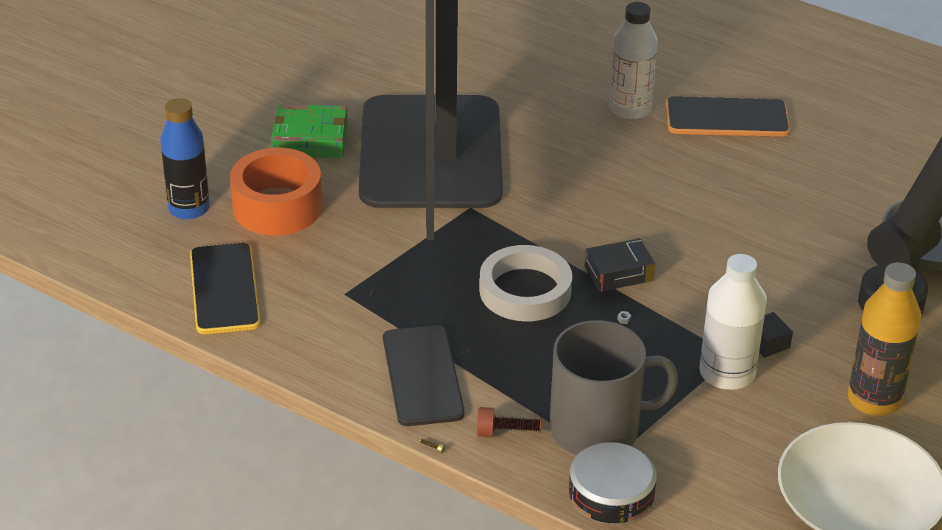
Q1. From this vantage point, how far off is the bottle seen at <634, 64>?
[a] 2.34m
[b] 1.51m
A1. a

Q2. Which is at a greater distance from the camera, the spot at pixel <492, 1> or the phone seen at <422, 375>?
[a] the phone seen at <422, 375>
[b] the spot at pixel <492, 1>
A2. b

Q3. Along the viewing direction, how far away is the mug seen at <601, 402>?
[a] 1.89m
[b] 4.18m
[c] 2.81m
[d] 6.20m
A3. a

